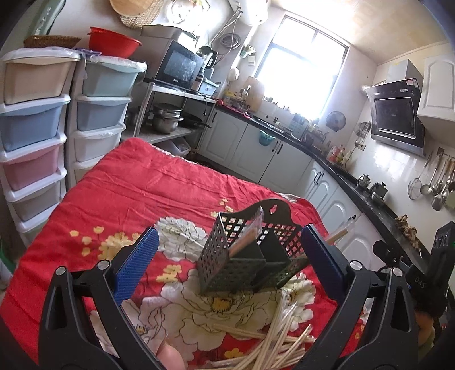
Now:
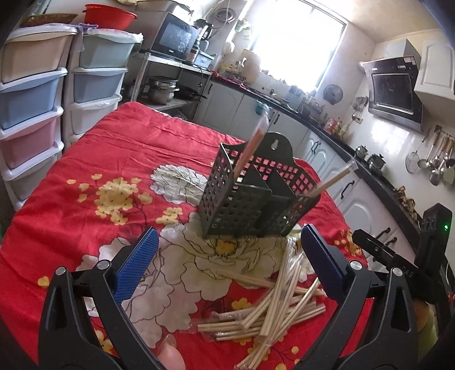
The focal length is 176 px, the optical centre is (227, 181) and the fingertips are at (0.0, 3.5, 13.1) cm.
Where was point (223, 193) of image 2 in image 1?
[220, 265]
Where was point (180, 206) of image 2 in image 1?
[179, 263]
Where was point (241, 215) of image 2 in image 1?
[237, 278]
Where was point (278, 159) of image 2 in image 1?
[276, 221]
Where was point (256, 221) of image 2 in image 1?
[251, 281]
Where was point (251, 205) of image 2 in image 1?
[246, 270]
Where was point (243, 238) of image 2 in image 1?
[239, 294]
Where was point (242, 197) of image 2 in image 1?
[237, 266]
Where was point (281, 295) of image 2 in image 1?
[271, 344]
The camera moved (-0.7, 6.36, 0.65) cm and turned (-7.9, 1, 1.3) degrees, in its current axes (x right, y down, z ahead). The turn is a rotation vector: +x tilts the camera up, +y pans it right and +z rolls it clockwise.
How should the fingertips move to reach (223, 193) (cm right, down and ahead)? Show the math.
Same point in image 1: (220, 265)
Lens distortion: too large to triangulate
Estimated depth ~ 21.1 cm
Right of the camera = (x - centre x) * depth / focal length = (223 - 227) * 21.1 / 176 = -0.5 cm
Down from the camera = (y - centre y) * depth / focal length = (193 - 181) * 21.1 / 176 = 1.4 cm
From the fingertips = (right, down, depth) - fingertips = (-0.5, 1.4, 21.1) - (0.0, 3.5, 13.1) = (-0.5, -2.1, 8.0) cm
Would closing now pinch that exact spot? no
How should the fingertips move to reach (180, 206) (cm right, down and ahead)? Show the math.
Same point in image 1: (179, 263)
Lens distortion: too large to triangulate
Estimated depth ~ 28.2 cm
Right of the camera ~ -7.7 cm
Down from the camera ~ 4.1 cm
From the fingertips = (right, down, depth) - fingertips = (-7.7, 4.1, 28.2) - (0.0, 3.5, 13.1) = (-7.7, 0.6, 15.1) cm
Would closing now pinch that exact spot? no
